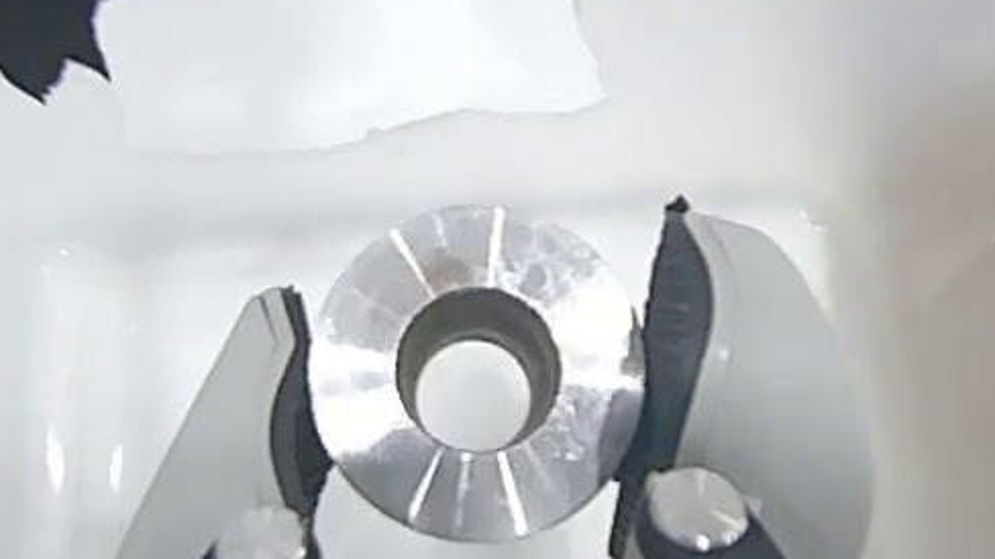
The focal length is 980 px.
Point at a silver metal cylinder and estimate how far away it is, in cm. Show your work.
Pixel: (496, 278)
Edge pixels: (476, 207), (476, 541)
Size in the image = 541 − 207 = 334 px
Physical size ≈ 3.9 cm
Distance = focal length × physical size / size in the image = 980 × 3.9 / 334 = 11.4 cm
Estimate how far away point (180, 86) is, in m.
0.15
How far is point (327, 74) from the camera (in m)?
0.15
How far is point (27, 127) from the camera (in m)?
0.16
